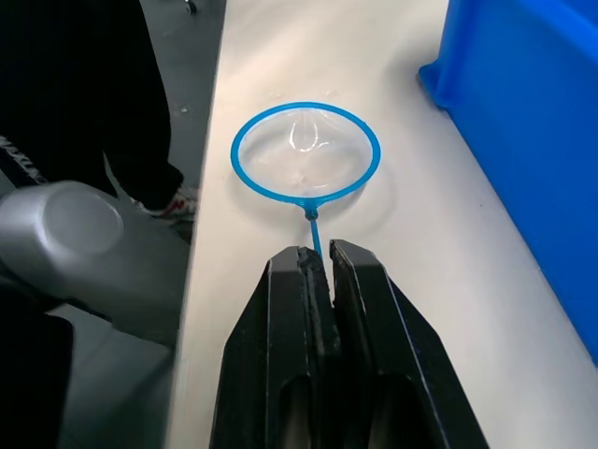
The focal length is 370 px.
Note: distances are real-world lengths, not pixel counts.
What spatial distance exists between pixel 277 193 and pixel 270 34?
0.178m

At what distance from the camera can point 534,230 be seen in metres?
0.148

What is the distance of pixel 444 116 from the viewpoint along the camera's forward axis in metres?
0.204

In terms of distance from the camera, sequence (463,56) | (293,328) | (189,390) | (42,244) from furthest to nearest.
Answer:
(42,244)
(463,56)
(189,390)
(293,328)

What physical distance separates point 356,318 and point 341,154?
4.72 inches

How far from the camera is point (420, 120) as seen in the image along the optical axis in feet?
0.667

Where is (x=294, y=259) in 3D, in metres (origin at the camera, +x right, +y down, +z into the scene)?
(-0.001, 0.008, 0.079)

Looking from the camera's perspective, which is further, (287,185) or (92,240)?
(92,240)

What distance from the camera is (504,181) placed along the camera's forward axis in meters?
0.164

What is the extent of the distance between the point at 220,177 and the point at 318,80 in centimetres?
9.8

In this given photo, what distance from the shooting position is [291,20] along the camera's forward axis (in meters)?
0.289

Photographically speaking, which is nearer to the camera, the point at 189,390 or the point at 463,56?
the point at 189,390

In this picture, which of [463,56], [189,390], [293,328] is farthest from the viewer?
[463,56]

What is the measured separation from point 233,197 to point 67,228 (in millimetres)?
178

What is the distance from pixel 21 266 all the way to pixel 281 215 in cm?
22.2

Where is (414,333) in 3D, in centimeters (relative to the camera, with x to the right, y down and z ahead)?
(2.0, 1.9, 6.3)

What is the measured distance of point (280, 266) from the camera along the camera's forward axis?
0.076 m

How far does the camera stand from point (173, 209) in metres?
0.972

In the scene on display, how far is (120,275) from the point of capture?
1.007 feet

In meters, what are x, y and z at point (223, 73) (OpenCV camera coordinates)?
(-0.052, -0.103, 0.254)

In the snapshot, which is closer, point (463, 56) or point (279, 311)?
point (279, 311)

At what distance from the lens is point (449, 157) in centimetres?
18.4
